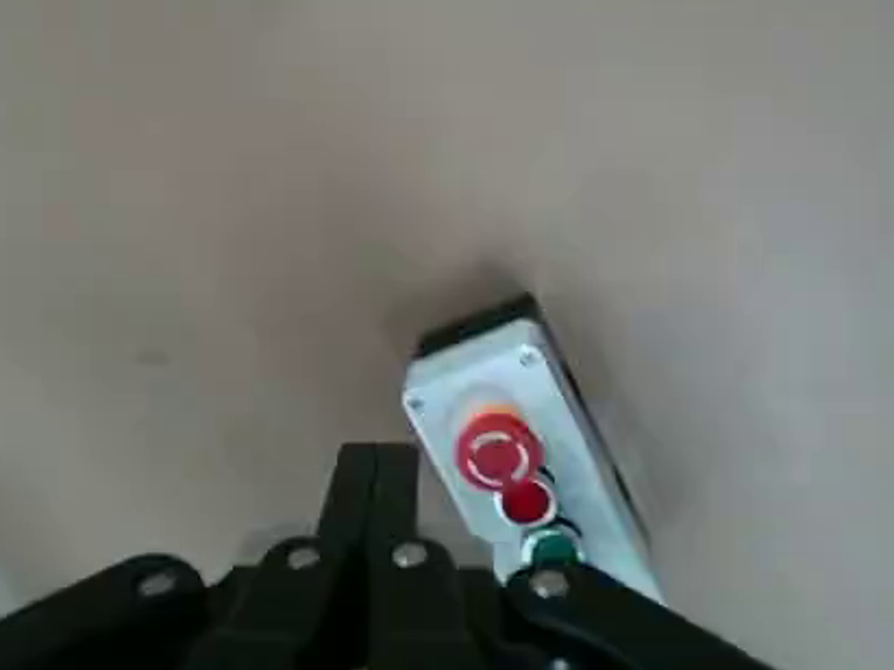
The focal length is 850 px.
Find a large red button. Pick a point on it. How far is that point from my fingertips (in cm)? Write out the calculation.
Where the fingertips would meet: pixel (383, 490), depth ≈ 15.6 cm
Large red button: pixel (499, 453), depth ≈ 38.5 cm
Forward = object depth - fingertip depth = 38.5 - 15.6 = 22.9 cm
Right of the fingertips ≈ 4.1 cm
Down from the fingertips ≈ 5.7 cm
Total distance = √(forward² + right² + down²) = √(22.9² + 4.1² + 5.7²) = 24.0 cm
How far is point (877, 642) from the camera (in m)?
0.491
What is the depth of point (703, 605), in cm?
49.4
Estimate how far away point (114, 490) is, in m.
0.508
